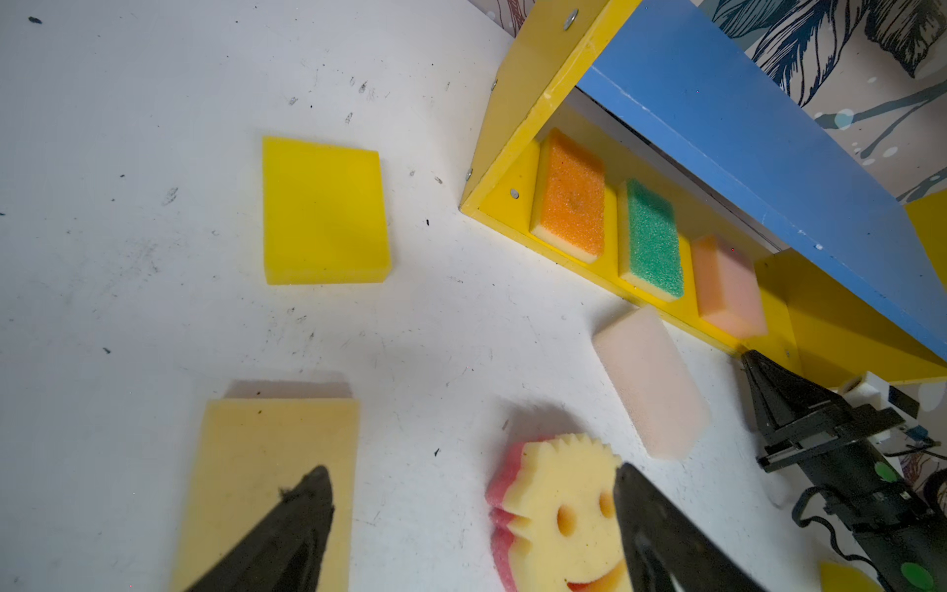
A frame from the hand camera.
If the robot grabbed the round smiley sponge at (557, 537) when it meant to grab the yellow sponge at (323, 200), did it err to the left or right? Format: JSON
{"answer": "right"}
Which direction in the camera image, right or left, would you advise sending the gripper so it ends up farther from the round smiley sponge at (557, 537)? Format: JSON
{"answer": "left"}
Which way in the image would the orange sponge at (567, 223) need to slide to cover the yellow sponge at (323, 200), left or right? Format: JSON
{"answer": "left"}
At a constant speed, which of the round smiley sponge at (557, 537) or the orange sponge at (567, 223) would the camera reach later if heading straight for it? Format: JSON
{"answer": "the orange sponge"}
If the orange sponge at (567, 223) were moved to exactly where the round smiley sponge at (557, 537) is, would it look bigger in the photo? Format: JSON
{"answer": "yes"}
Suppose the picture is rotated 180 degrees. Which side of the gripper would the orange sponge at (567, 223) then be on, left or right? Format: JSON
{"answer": "left"}
